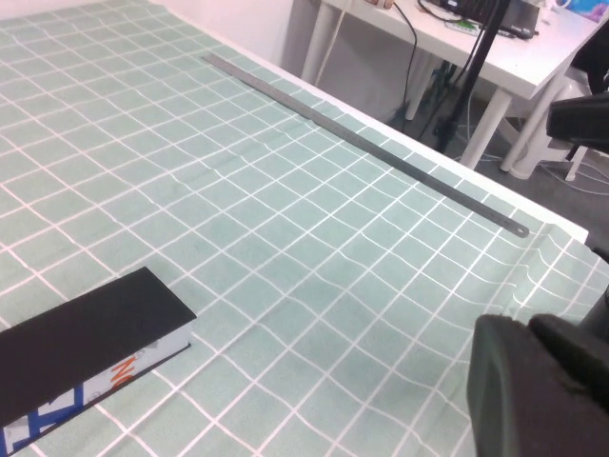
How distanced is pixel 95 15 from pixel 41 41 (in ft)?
0.376

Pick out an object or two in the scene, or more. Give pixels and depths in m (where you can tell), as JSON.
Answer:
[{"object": "white desk", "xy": [476, 39]}, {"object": "long metal strip", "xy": [362, 143], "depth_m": 0.723}]

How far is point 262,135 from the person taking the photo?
2.266 feet

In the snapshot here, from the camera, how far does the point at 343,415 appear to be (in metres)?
0.431

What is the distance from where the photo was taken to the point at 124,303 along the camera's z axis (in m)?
0.417

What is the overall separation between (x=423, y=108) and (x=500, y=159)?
1.963ft

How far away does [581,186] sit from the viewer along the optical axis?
243.7 cm

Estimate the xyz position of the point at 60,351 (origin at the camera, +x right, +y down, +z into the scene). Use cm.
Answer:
(-15.8, 7.6, 38.0)

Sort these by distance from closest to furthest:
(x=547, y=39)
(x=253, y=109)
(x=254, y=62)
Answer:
1. (x=253, y=109)
2. (x=254, y=62)
3. (x=547, y=39)

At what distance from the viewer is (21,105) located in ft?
2.089

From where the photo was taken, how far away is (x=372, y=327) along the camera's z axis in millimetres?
501

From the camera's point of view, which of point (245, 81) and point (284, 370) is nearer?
point (284, 370)

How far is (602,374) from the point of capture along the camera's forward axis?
8.7cm

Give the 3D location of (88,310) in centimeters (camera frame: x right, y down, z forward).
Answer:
(-15.0, 5.3, 40.6)

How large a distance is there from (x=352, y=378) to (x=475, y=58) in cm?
66.0

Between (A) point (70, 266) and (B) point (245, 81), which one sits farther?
(B) point (245, 81)

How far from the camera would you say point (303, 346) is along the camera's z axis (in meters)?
0.469

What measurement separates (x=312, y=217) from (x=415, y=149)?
22.2 cm
